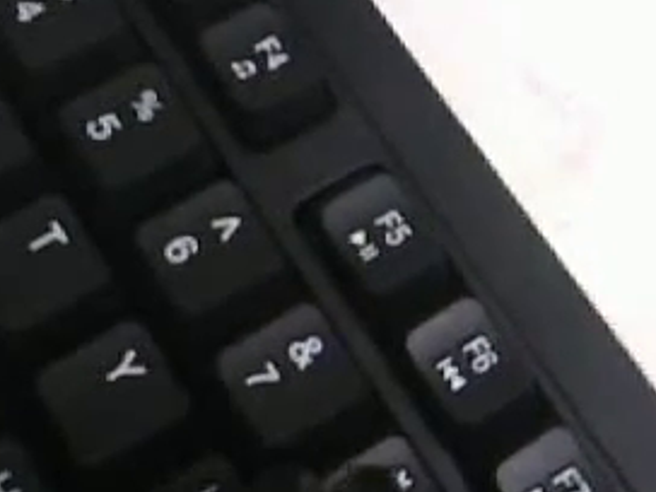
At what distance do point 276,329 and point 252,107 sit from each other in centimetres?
3.0

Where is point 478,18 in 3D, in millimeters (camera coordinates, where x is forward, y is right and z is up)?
(191, 24, 36)

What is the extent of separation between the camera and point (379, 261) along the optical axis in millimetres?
146

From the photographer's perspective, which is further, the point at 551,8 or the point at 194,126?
the point at 551,8

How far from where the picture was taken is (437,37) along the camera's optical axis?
0.619 feet

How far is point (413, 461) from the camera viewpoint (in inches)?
5.41

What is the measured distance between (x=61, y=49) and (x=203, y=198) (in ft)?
0.090

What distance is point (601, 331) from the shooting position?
14.9 centimetres

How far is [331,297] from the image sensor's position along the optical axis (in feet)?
0.478

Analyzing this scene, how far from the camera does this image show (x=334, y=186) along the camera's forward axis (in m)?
0.151

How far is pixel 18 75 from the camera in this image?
152mm

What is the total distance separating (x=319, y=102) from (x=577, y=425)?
0.052 metres

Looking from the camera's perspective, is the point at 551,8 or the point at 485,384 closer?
the point at 485,384

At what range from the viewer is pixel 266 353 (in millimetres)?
141

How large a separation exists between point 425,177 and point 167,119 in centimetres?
3.4

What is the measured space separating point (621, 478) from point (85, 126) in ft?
0.257

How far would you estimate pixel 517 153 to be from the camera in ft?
0.598

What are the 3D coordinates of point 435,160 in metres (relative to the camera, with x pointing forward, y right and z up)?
(0.155, 0.014, 0.011)

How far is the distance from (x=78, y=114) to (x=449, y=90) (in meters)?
0.062

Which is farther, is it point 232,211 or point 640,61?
point 640,61

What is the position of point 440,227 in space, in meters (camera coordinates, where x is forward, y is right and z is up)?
(0.150, 0.014, 0.002)
